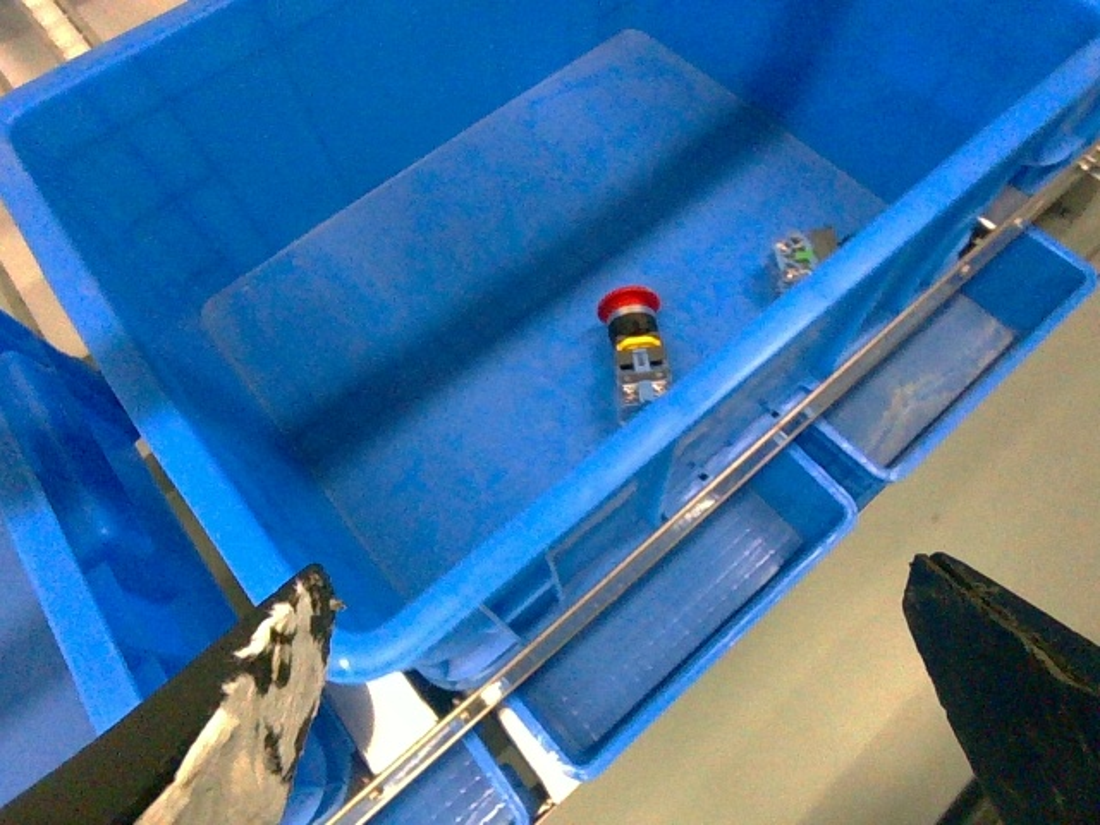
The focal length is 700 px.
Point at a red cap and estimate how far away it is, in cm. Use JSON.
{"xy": [628, 296], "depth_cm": 41.6}
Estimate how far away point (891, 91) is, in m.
0.41
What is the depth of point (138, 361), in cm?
25.0
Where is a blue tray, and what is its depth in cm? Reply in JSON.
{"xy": [375, 239], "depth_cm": 47.3}
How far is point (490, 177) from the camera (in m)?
0.49
